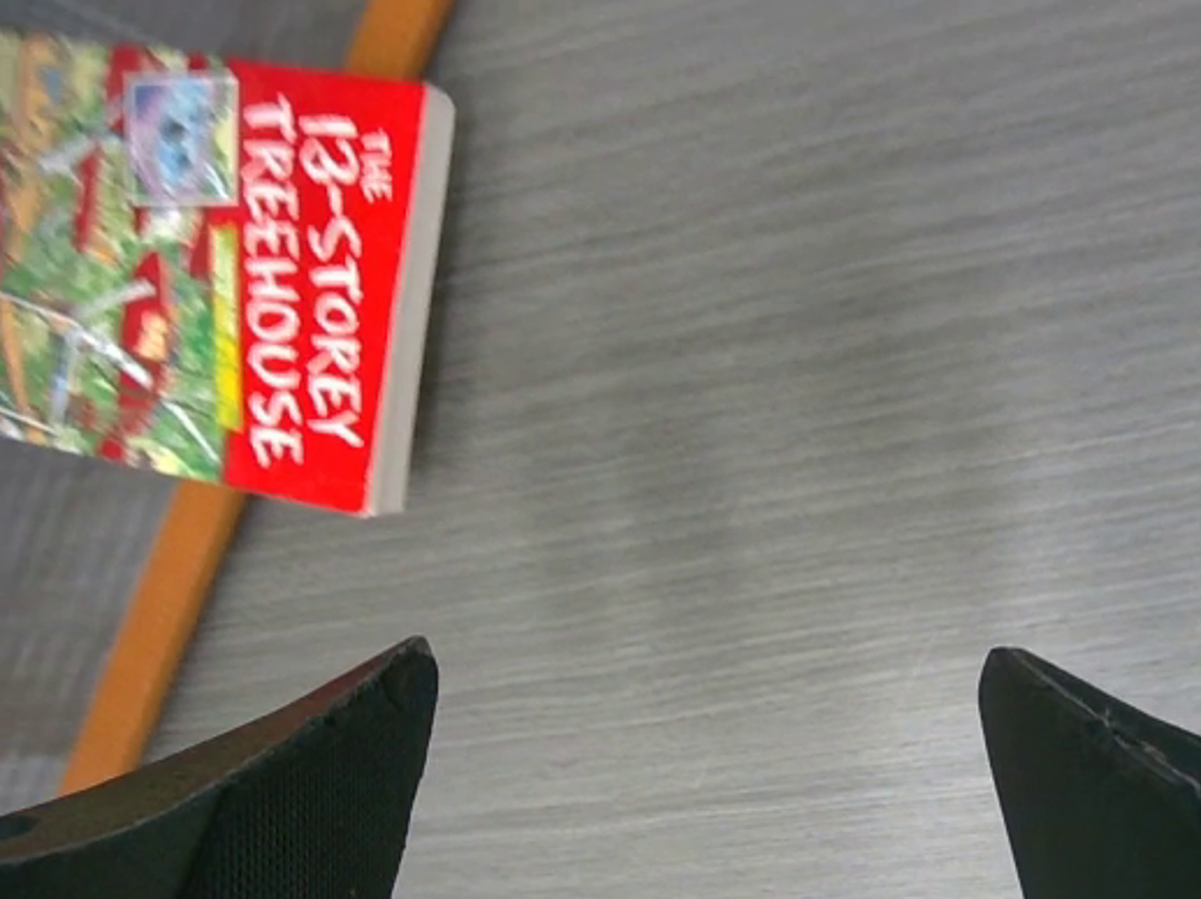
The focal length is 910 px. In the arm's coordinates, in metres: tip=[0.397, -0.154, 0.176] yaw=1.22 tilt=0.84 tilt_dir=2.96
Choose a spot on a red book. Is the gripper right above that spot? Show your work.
Red book: pixel (249, 272)
Spot straight below the gripper: (804, 583)
Error right in the image ≈ -0.167 m
Error up in the image ≈ 0.096 m
Image right, in the arm's axes = (cos(yaw), sin(yaw)) = (cos(1.22), sin(1.22)) = (0.344, 0.939)
Image up, in the arm's axes = (-sin(yaw), cos(yaw)) = (-0.939, 0.344)
Move = error right * image right + error up * image up = -0.167 * (0.344, 0.939) + 0.096 * (-0.939, 0.344) = (-0.148, -0.124) m
Goal = tip + move = (0.397, -0.154) + (-0.148, -0.124) = (0.249, -0.278) m
Length of the move = sqrt((-0.148)^2 + (-0.124)^2) = 0.193 m
Lined up (within 0.02 m)? 0.193 >= 0.02, so no
